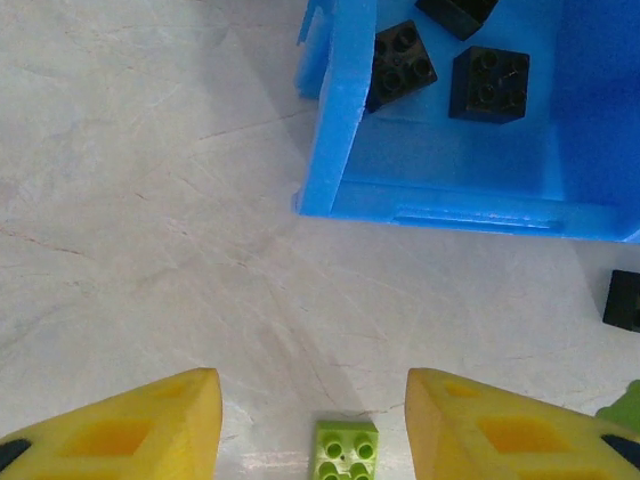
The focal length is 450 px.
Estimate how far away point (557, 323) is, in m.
0.25
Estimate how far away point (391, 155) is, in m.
0.23
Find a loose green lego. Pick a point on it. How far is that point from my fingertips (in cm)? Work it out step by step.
Where the fingertips would meet: at (313, 393), depth ≈ 9.3 cm
Loose green lego: at (347, 457), depth ≈ 22.3 cm
Ahead = object depth - fingertip depth = 22.3 - 9.3 = 13.0 cm
Right of the fingertips ≈ 1.8 cm
Down from the fingertips ≈ 8.2 cm
Total distance = sqrt(ahead^2 + right^2 + down^2) = sqrt(13.0^2 + 1.8^2 + 8.2^2) = 15.5 cm
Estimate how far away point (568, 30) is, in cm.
23.5
